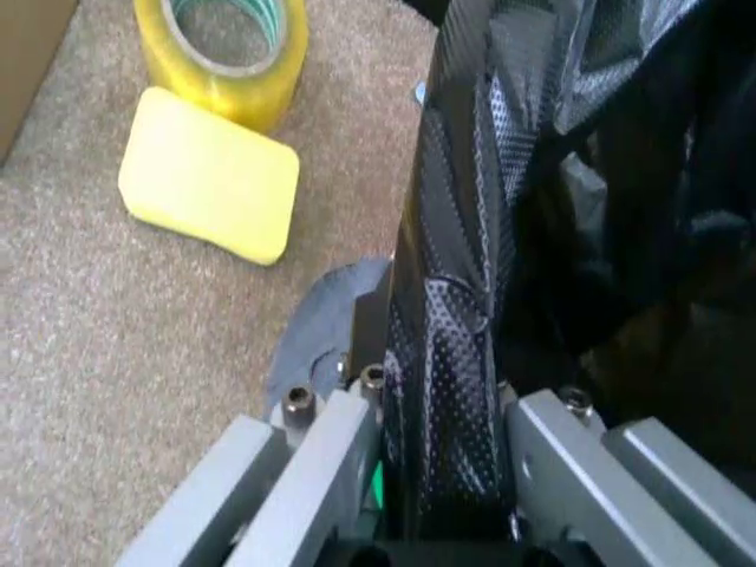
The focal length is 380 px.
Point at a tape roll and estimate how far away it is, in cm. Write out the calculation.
Pixel: (253, 95)
Opposite edges: (148, 66), (300, 66)
Apparent size = 300 - 148 = 152 px
Actual size ~ 11.1 cm
Distance = focal length * actual size / apparent size = 380 * 11.1 / 152 = 27.8 cm
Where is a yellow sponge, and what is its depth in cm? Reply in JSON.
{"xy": [201, 176], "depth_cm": 27.4}
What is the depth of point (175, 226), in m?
0.27
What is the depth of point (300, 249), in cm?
32.6
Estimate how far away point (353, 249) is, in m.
0.35
